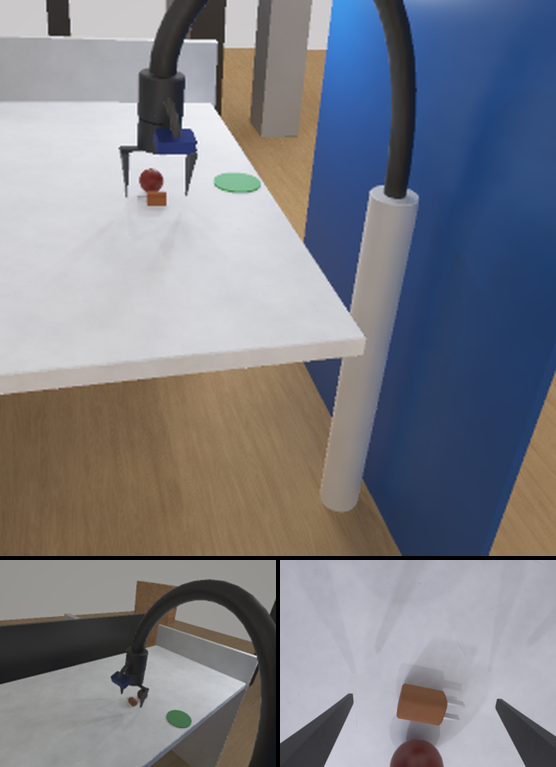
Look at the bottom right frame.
What's the length of the vector from the charger at pixel column 425, row 705 to the point at column 353, row 643? Reply in plain English. -> roughly 0.066 metres
How far back from the lens is the charger at pixel column 425, row 705? Reply in plain English. -> Looks like 0.123 metres.
Depth to the point at column 353, row 643, please. Reply in plain English. -> It's 0.128 metres away.
Depth of the point at column 515, row 584 from the viewer? Reply in plain English. -> About 0.119 metres from the camera.
Camera distance of the point at column 404, row 621? Reply in plain English. -> 0.124 metres, roughly.
